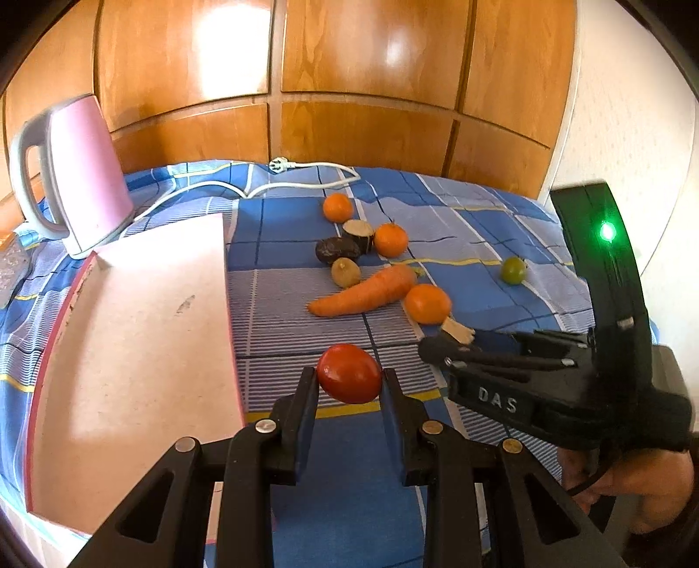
How far apart are the wooden wardrobe at (x=349, y=86) and pixel (x=518, y=206) in real space, point to point? Measure in inches.
17.2
am i right that pixel (x=239, y=261) is further from camera than pixel (x=237, y=499)
Return a boolean.
true
Tell me the distance from the viewpoint to pixel (x=174, y=390). Measure in inches.
5.8
how far away is the wooden wardrobe at (x=349, y=86) from the camera in this shot
Measure in inches.
14.8
What distance is pixel (x=423, y=128) from the camera at? Measure in inches.
18.0
Is it the pink tray at (x=131, y=341) or the red tomato at (x=349, y=373) that's closer to the camera?
red tomato
What's the distance between pixel (x=257, y=320) and the red tomato at (x=349, y=373)? Measure in inches.
4.8
